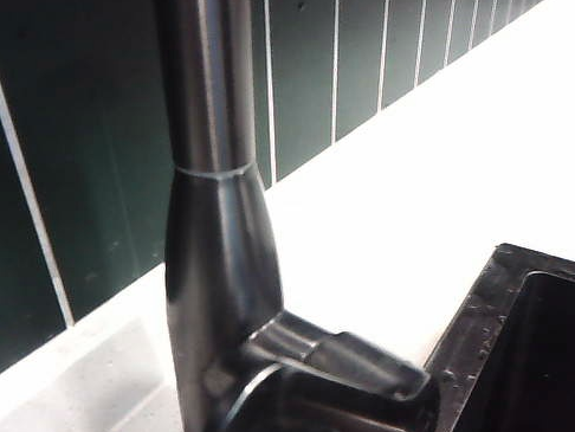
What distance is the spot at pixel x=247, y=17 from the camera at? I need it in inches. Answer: ~5.6 inches
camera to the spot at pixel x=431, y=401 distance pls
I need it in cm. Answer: ~15.4 centimeters
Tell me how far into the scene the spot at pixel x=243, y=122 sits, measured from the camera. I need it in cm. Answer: ~15.0 centimeters
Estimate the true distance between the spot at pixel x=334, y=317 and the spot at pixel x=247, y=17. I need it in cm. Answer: ~21.1 centimeters
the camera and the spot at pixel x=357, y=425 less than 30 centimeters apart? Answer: Yes
